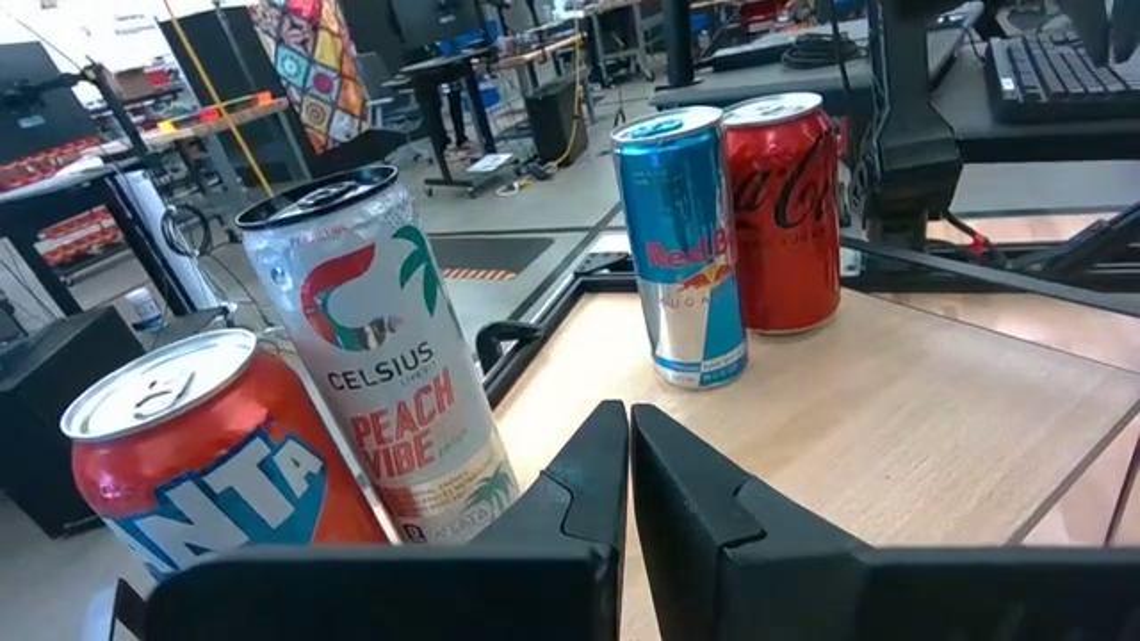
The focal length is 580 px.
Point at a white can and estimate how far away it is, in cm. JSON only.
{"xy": [339, 250], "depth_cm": 17.4}
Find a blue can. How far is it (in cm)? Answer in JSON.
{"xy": [667, 145], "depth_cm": 24.4}
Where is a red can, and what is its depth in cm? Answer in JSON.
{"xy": [211, 472], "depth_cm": 15.7}
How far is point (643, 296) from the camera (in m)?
0.295
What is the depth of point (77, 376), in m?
1.890
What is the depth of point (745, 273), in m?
0.314
